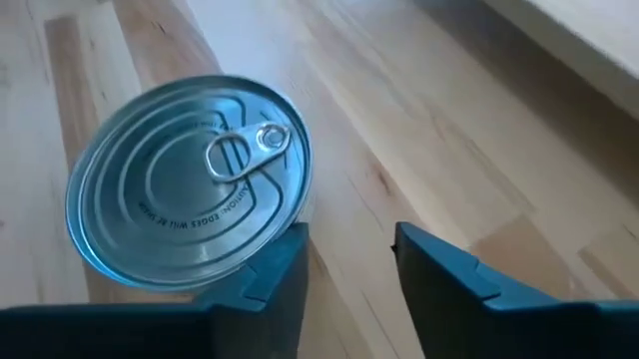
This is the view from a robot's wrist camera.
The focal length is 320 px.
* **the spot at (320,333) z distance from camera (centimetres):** 11.6
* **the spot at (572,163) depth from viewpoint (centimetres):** 14.3
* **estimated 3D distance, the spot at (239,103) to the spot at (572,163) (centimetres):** 14.7
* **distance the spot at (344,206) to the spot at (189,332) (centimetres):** 10.6
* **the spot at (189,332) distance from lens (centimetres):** 3.6
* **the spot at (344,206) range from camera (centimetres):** 13.9
